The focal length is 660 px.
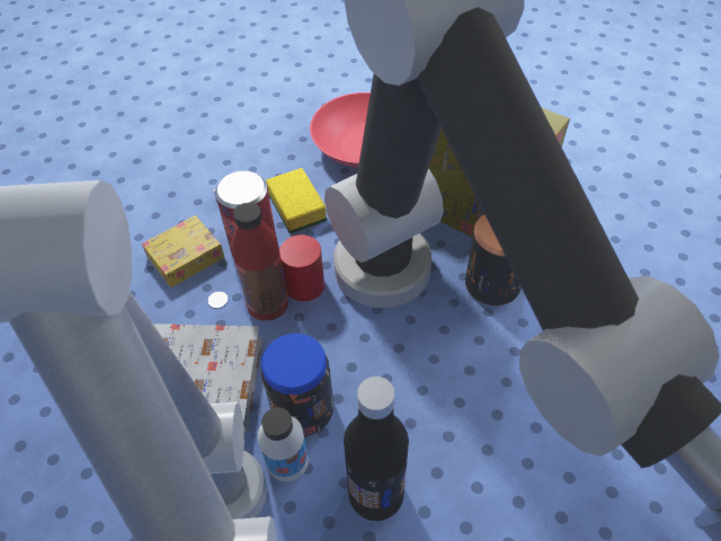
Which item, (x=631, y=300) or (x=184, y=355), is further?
(x=184, y=355)

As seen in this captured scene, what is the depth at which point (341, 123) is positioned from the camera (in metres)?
1.075

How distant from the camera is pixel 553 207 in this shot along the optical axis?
1.593 ft

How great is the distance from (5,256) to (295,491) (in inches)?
20.37

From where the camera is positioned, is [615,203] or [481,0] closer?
[481,0]

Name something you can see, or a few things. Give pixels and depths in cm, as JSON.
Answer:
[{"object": "cylinder", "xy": [302, 267], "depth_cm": 81.7}, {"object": "bottle", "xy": [258, 264], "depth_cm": 76.5}, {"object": "box", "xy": [183, 250], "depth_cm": 89.4}]

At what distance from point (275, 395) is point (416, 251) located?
295mm

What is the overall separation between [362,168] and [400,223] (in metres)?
0.088

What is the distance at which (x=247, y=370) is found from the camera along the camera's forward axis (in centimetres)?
77.9

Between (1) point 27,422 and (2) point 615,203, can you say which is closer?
(1) point 27,422

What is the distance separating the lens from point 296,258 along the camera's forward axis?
82.4 cm

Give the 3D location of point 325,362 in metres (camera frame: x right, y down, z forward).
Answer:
(-0.037, 0.095, 0.687)

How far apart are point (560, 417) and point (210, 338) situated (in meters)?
0.448

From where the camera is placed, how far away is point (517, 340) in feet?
2.724

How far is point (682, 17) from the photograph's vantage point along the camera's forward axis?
1266mm

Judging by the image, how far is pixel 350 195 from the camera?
0.749 metres

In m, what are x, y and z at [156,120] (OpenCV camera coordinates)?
(-0.343, -0.253, 1.109)

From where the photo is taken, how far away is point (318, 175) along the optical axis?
102.0 cm
